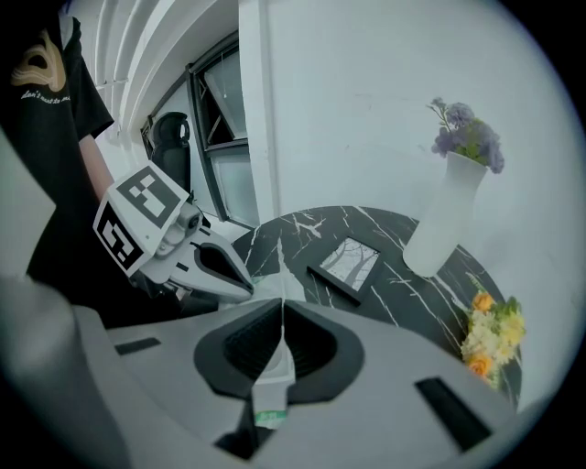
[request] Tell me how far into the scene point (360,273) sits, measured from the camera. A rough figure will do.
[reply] roughly 24 centimeters
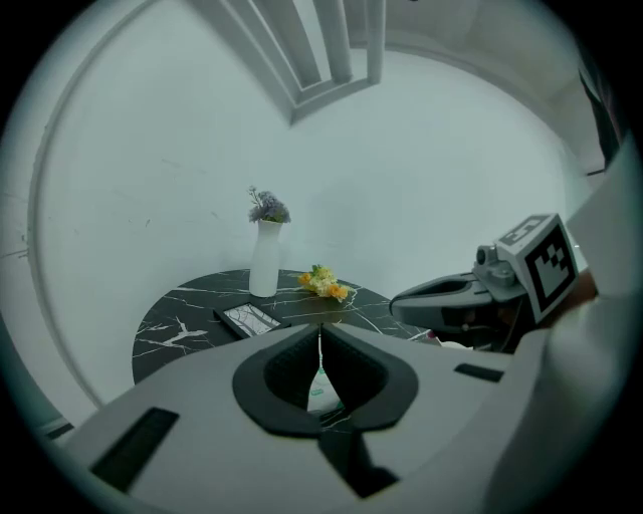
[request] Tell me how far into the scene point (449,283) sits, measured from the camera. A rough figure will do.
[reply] roughly 15 centimeters
